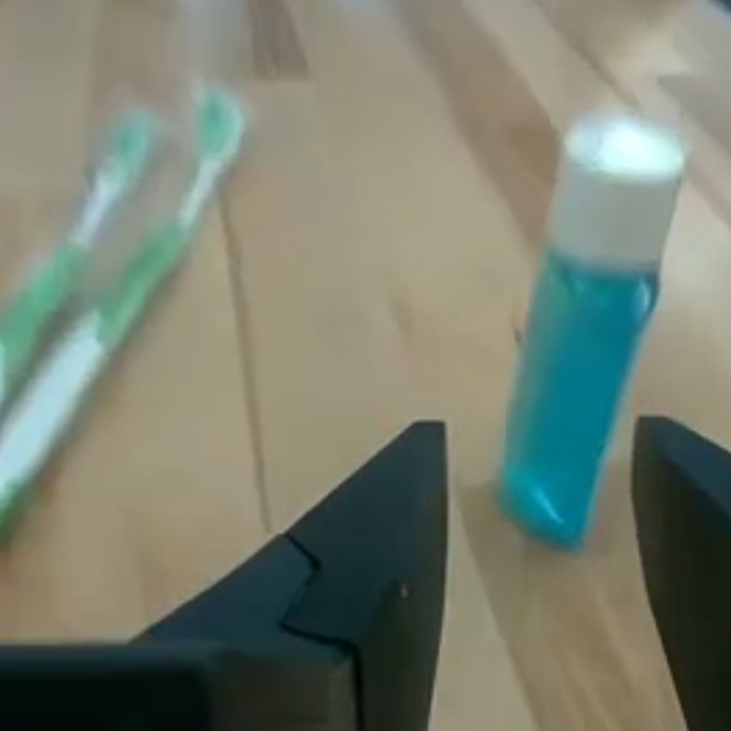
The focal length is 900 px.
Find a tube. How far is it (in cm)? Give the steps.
Location: (579, 321)
Edge pixels: (529, 317), (641, 341)
Size in pixels = sqrt((641 - 529)^2 + (341 - 317)^2) = 115 px
Physical size ≈ 2.2 cm
Depth = focal length * physical size / size in pixels = 900 * 2.2 / 115 = 17.2 cm
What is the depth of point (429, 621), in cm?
8.6
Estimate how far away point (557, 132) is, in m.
0.357
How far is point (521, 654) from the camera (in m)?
0.179
